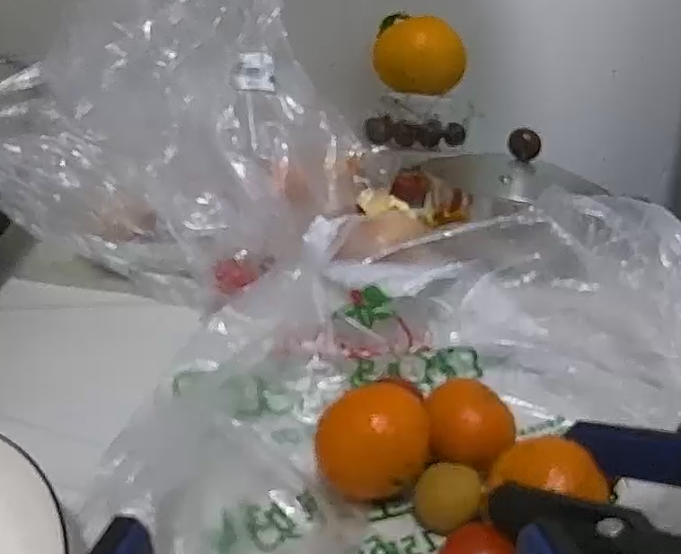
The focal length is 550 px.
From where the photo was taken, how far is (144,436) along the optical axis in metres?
0.21

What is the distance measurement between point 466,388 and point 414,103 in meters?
0.42

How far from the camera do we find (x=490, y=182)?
42.2cm

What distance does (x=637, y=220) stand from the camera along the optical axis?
0.28m

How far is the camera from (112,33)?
0.28 metres

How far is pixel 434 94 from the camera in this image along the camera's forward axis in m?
0.56

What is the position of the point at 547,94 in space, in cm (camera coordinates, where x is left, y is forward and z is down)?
(-29.3, 72.7, -27.2)

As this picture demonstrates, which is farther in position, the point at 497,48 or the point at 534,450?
the point at 497,48

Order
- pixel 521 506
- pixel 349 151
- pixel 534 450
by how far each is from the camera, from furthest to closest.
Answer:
pixel 349 151
pixel 534 450
pixel 521 506

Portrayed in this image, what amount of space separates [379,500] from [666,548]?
0.12 m

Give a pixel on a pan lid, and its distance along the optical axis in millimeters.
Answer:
[514,180], 426 millimeters

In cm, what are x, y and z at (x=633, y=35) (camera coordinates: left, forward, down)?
(-45.4, 72.3, -40.3)

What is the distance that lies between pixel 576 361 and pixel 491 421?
0.11 meters

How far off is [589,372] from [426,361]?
0.300ft

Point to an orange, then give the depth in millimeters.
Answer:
[417,54], 525 millimeters

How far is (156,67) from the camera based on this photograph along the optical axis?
1.009 ft

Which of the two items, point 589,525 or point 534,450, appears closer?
point 589,525

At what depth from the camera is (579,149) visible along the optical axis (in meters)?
0.78

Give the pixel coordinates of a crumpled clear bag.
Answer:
(172, 99)

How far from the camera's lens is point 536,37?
68.6 cm
